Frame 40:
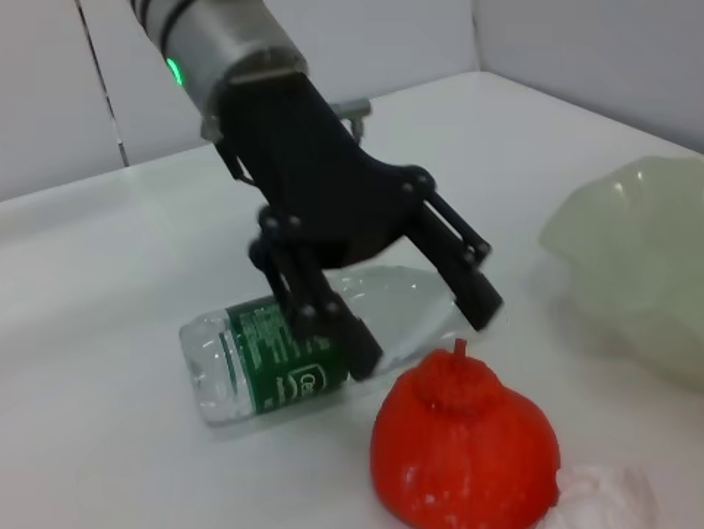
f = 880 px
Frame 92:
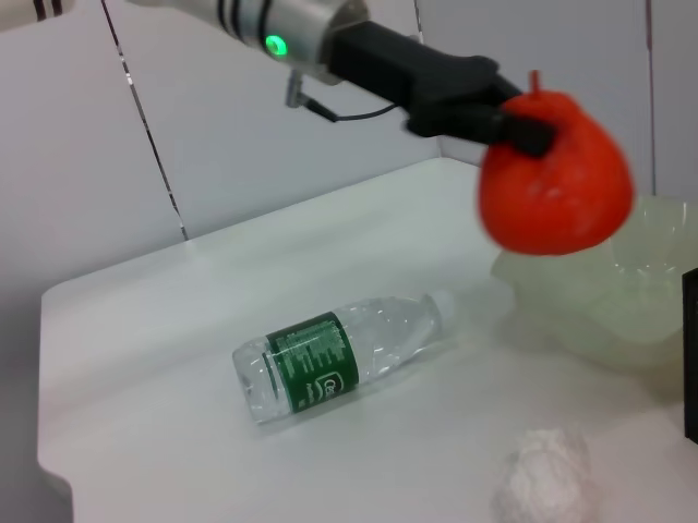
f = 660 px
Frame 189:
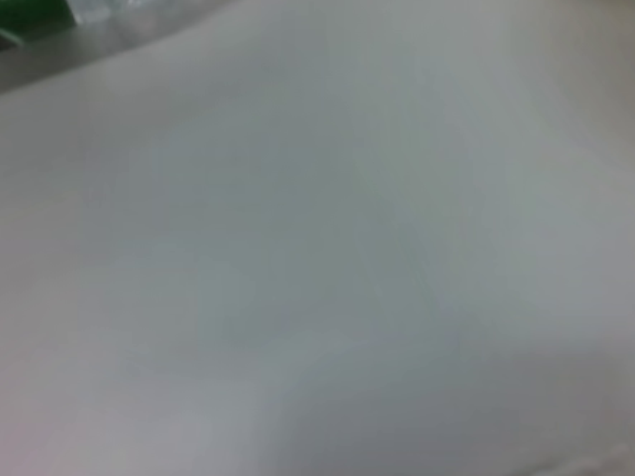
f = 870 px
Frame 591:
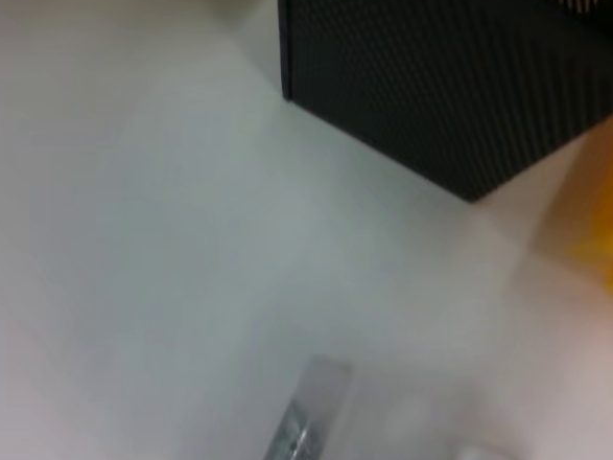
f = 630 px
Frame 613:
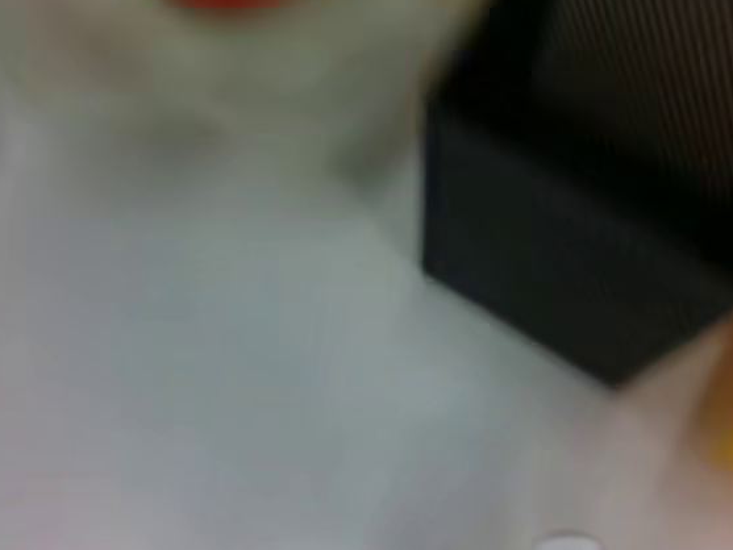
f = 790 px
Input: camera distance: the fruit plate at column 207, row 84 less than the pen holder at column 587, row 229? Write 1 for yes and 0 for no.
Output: 0
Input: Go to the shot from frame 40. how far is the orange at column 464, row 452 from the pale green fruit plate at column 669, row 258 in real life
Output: 24.8 cm.
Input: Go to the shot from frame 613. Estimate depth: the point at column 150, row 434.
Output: 24.0 cm.
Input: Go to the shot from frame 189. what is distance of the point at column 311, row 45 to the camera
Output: 23.5 cm.
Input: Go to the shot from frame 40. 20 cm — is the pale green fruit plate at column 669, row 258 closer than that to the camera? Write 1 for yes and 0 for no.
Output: 0
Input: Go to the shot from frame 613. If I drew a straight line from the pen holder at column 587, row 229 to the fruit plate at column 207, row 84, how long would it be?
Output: 15.2 cm.
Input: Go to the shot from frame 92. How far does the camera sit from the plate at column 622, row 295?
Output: 54.9 cm.
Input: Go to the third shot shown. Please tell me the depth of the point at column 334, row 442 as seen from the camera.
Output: 20.8 cm.
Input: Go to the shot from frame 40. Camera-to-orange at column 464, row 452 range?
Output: 37.7 cm.
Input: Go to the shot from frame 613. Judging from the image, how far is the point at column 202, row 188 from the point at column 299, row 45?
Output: 5.7 cm.
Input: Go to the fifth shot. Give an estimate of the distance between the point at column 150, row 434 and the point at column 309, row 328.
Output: 5.7 cm.
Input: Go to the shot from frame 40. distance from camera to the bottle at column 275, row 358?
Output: 46.8 cm.
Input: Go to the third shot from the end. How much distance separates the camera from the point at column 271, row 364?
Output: 21.2 cm.
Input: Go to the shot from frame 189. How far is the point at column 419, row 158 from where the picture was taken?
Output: 22.8 cm.
